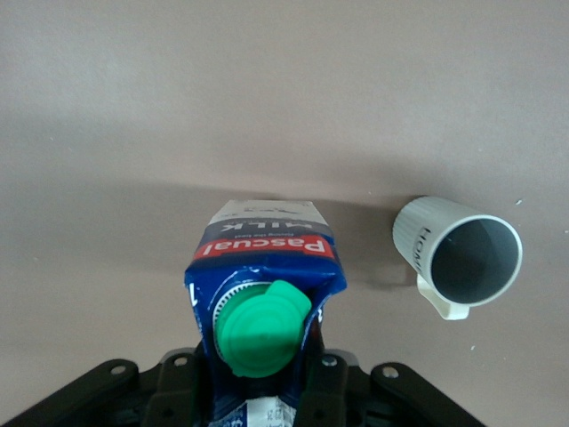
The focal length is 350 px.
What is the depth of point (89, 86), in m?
0.329
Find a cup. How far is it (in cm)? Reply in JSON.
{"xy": [476, 248], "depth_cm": 33.5}
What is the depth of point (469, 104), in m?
0.347
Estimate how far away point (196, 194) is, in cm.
36.0
